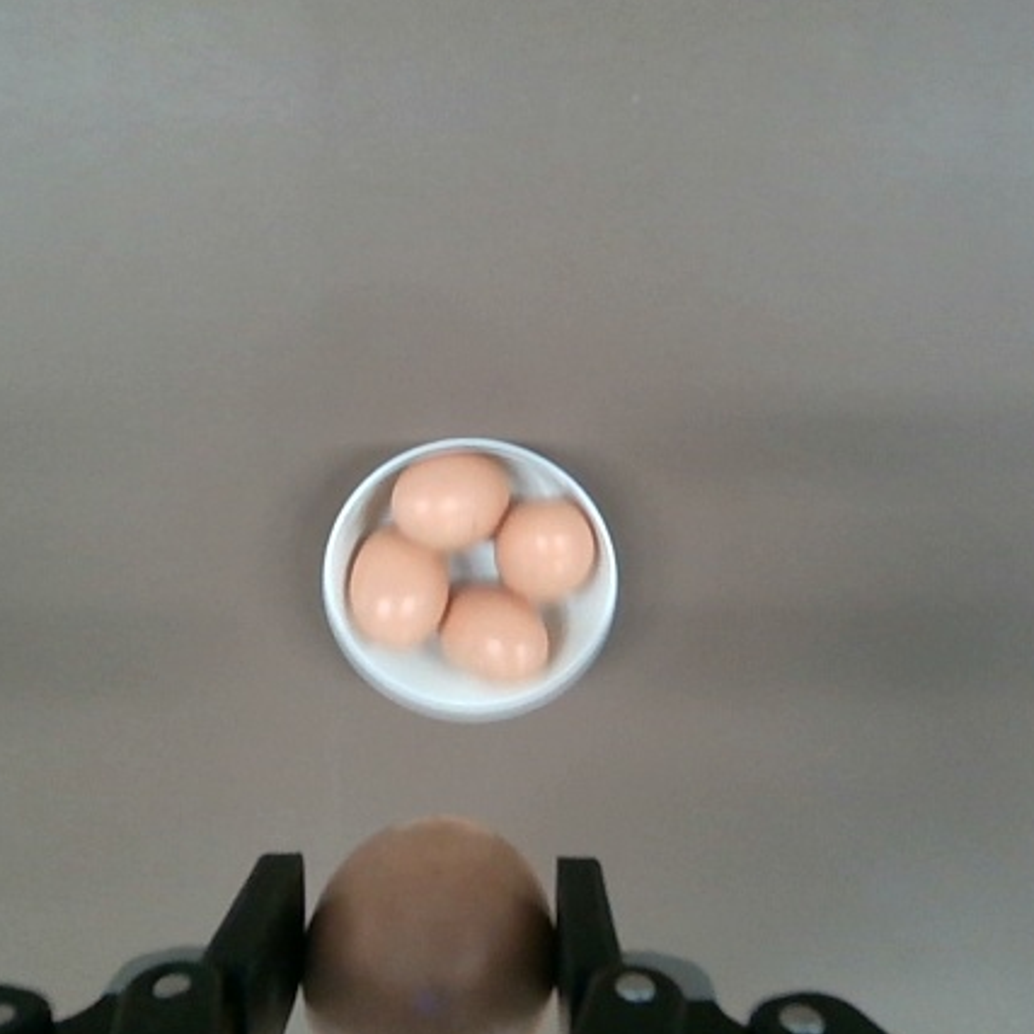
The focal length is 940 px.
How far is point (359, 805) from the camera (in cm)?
47.7
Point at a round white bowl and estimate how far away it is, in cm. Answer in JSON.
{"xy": [417, 679], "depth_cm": 40.4}
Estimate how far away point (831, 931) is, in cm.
50.5
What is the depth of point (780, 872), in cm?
49.2
